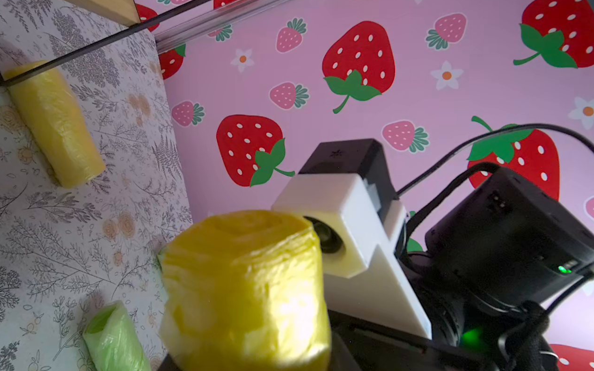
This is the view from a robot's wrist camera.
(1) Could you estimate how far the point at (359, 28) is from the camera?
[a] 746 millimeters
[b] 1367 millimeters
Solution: a
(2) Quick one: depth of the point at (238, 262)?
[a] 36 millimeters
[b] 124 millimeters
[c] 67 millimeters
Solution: c
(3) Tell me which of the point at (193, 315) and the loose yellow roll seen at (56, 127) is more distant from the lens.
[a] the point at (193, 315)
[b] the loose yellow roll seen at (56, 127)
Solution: b
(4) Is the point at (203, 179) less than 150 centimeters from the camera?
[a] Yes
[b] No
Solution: a
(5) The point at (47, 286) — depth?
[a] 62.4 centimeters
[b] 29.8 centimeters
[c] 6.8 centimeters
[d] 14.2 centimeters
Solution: b
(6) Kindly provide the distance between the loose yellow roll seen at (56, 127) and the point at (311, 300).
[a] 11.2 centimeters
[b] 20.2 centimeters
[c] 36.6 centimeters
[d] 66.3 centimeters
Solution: c
